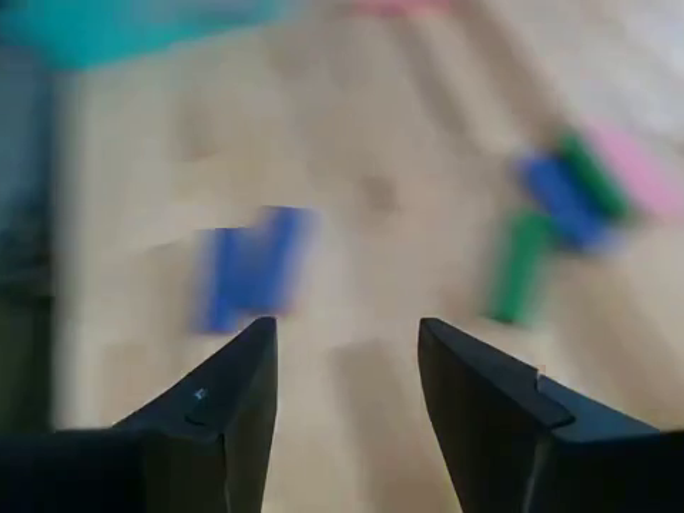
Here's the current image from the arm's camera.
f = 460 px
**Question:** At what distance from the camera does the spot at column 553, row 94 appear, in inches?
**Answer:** 14.1 in.

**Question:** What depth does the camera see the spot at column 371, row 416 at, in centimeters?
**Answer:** 27.3 cm.

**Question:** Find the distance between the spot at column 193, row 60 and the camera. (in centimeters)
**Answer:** 43.8 cm.

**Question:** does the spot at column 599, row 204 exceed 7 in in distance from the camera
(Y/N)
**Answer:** Y.

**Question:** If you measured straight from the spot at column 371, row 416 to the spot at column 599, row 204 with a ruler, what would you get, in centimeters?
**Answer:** 19.1 cm.

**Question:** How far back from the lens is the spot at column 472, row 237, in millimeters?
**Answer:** 314 mm.

